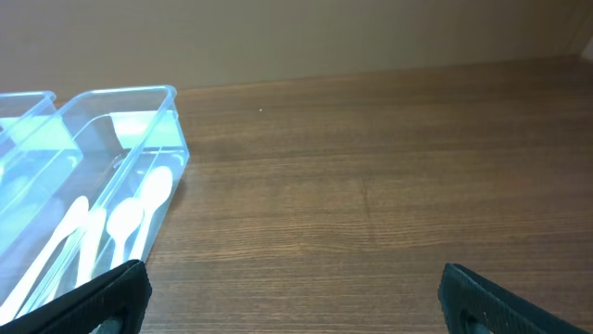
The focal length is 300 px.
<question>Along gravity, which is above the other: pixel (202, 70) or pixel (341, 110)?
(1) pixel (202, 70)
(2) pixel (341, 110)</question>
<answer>(1) pixel (202, 70)</answer>
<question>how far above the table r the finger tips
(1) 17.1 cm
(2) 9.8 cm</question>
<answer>(1) 17.1 cm</answer>
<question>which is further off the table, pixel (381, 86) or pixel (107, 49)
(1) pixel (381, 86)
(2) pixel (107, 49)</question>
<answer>(2) pixel (107, 49)</answer>
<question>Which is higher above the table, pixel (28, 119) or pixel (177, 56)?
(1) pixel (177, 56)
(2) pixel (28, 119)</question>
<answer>(2) pixel (28, 119)</answer>
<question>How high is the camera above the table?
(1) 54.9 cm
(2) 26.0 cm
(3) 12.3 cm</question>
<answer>(2) 26.0 cm</answer>
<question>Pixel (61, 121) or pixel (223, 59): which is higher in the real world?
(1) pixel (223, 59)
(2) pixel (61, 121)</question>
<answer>(2) pixel (61, 121)</answer>
